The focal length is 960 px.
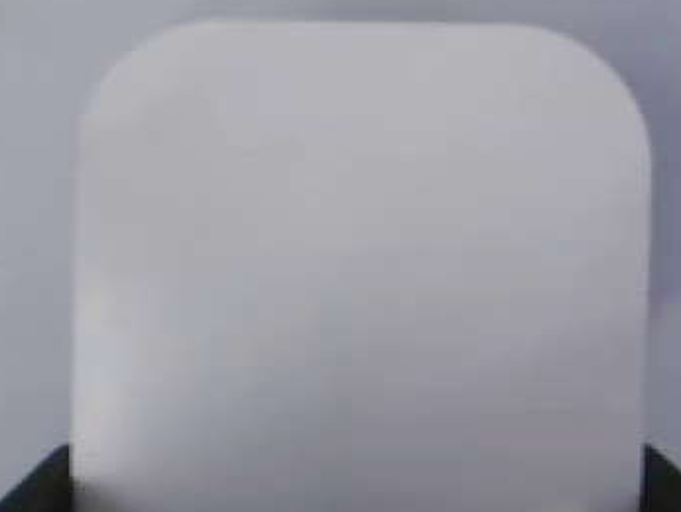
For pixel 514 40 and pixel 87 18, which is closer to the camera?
pixel 514 40

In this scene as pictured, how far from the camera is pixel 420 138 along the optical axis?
99mm

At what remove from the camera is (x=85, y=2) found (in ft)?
0.446

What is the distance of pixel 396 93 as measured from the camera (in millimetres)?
99

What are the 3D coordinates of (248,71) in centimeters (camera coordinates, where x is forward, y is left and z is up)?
(9.9, 0.9, 1.9)

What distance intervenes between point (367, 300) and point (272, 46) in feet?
0.090

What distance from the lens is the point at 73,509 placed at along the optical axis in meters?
0.102

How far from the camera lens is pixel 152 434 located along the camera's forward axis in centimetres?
10.0

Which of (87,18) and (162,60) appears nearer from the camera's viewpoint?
(162,60)

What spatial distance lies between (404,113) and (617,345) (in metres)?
0.032

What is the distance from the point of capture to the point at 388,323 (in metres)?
0.099

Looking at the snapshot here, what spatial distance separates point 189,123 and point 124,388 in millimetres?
28

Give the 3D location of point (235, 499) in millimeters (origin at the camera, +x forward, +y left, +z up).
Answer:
(100, 11, -25)

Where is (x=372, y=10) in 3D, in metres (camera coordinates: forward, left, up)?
(0.134, -0.004, 0.033)

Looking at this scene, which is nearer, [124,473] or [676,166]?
[124,473]

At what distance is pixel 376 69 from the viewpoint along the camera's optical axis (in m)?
0.099

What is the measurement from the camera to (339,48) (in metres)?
0.099

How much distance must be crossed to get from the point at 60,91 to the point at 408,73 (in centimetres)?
6.0

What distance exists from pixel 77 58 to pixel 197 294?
54mm

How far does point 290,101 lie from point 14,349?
70mm

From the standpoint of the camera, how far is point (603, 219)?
0.325 feet
